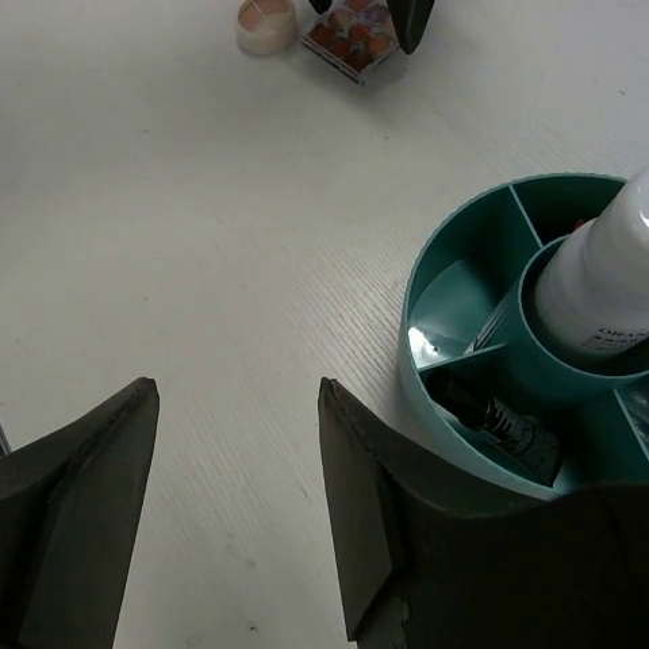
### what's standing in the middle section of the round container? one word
bottle

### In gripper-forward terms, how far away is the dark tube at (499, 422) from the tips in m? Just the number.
0.037

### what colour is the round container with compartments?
teal green

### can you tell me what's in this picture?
a pale tabletop with a round teal divided tub holding a white bottle and a dark tube, a small clear case of reddish-brown bits and a small round pinkish item at the top, and dark gripper fingers at the bottom.

